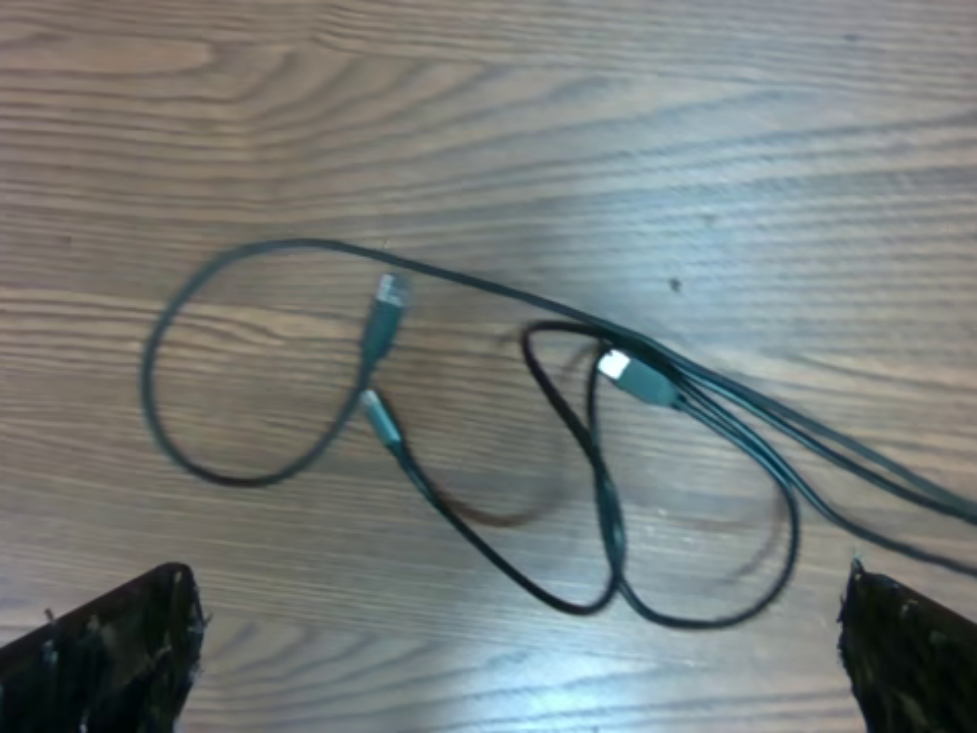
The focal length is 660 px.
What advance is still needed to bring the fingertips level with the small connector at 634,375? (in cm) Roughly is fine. 21cm along the approach axis.
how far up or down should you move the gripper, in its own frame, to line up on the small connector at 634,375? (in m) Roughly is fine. Move 0.07m down.
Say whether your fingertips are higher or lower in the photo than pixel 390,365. In the photo, the fingertips appear lower than pixel 390,365.
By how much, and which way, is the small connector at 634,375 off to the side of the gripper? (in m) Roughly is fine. Approximately 0.05m to the right.
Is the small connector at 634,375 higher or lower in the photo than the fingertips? In the photo, the small connector at 634,375 appears higher than the fingertips.
